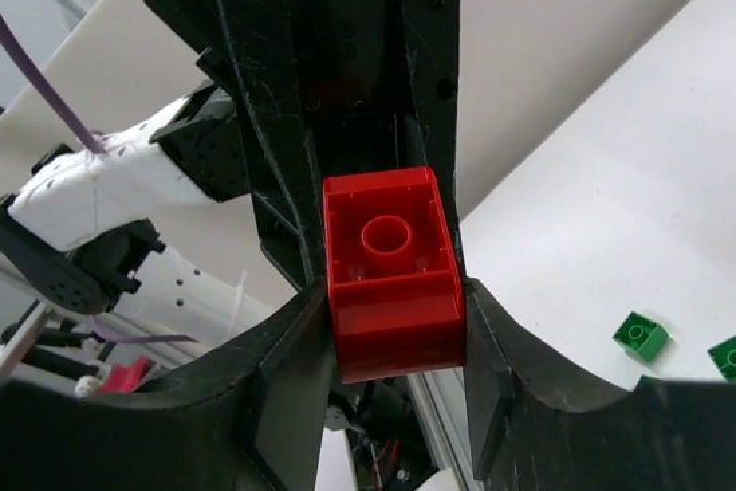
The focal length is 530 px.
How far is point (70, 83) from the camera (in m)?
0.668
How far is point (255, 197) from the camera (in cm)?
21.3
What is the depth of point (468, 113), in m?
0.813
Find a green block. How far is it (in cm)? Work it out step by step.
Position in the image: (638, 336)
Edge pixels: (630, 352), (652, 322)
Size in the image = √((652 − 630)² + (352 − 322)²) = 37 px
True size ≈ 3.3 cm
Depth = focal length × true size ÷ size in the image = 530 × 3.3 ÷ 37 = 47.3 cm
